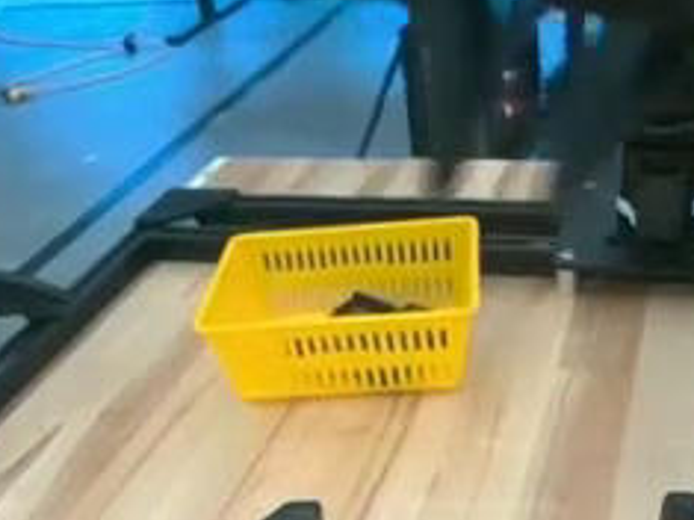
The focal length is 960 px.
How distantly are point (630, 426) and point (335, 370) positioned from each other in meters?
0.160

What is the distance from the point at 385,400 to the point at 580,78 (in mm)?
283

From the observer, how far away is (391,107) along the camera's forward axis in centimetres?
347.4

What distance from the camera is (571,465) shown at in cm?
45.5

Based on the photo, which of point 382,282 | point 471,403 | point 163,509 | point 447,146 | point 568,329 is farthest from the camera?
point 382,282

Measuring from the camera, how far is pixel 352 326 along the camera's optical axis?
0.504 meters

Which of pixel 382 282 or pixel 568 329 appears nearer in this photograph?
pixel 568 329

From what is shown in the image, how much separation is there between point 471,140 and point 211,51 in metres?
4.246

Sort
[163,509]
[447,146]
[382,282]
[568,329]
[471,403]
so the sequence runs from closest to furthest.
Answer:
[447,146], [163,509], [471,403], [568,329], [382,282]

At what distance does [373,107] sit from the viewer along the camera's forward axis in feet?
11.534

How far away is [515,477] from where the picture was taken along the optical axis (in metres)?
0.452

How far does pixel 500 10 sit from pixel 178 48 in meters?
4.377

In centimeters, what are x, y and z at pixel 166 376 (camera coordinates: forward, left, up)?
(58.0, 10.7, -7.1)

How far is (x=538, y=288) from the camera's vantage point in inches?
23.95

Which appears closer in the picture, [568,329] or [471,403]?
[471,403]

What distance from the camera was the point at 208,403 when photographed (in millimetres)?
550

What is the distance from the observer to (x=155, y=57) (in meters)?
4.470

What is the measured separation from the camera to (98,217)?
3.013m

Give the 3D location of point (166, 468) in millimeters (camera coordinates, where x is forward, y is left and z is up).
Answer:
(502, 94, -110)

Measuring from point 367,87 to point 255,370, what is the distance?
3.278m

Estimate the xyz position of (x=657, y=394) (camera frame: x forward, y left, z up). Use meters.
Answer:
(0.492, -0.165, -0.071)

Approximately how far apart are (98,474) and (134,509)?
40 mm
